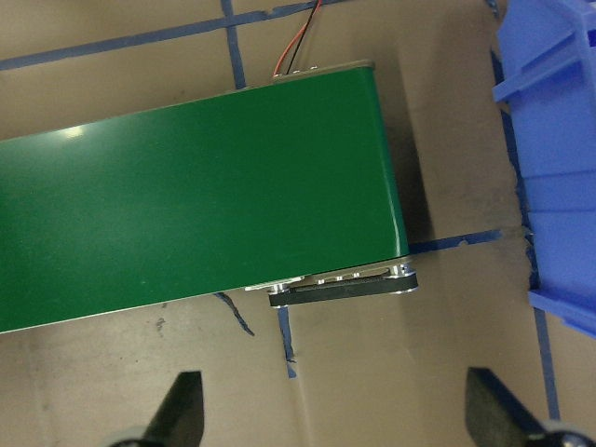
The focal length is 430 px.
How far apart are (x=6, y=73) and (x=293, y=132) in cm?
29.2

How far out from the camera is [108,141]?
13.31 inches

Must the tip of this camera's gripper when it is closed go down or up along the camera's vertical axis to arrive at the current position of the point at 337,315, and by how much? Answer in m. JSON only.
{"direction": "down", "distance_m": 0.029}

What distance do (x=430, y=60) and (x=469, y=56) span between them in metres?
0.04

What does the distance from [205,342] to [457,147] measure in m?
0.30

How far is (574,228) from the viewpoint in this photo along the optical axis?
0.33 metres

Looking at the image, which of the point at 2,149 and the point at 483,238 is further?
the point at 483,238

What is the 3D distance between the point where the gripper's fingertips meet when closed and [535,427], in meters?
0.07

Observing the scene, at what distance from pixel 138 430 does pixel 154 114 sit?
0.983ft

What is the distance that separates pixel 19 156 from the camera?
1.116 feet

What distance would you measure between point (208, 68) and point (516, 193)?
0.31 meters

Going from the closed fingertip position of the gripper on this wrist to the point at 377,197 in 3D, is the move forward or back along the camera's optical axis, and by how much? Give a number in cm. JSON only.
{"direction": "forward", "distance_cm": 17.5}

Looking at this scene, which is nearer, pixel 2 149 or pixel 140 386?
pixel 2 149

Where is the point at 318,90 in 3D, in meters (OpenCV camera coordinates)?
(0.015, -0.102, 0.334)

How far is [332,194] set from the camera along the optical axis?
336 millimetres

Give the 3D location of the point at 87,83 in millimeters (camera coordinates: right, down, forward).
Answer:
(-200, -132, 406)

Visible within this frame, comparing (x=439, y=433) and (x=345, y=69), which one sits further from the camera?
(x=439, y=433)

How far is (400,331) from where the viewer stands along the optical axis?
0.41 meters

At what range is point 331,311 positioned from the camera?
410 mm

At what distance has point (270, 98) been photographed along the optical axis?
1.097ft

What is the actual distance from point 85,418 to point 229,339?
0.16m

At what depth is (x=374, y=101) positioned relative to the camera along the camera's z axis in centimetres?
33.4

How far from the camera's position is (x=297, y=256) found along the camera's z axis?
33.7 cm

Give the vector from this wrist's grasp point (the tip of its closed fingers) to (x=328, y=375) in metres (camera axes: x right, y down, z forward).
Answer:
(0.015, 0.087, 0.252)

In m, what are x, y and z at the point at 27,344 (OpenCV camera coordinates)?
(-0.264, 0.117, 0.418)
